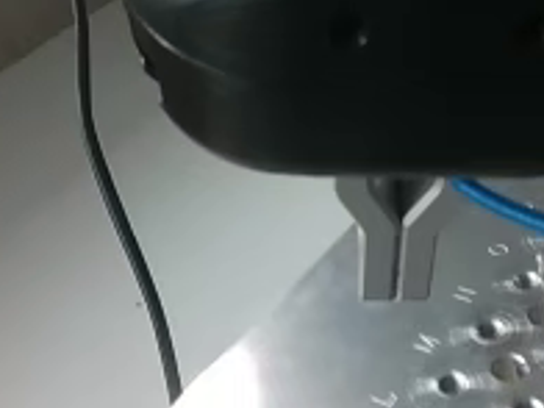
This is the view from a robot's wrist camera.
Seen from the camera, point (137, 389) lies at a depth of 49 inches.
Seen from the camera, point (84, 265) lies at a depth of 61 inches.
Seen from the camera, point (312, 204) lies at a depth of 57 inches.
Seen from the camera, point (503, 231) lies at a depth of 9 inches.
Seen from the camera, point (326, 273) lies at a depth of 10 inches.
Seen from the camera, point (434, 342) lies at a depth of 8 inches.
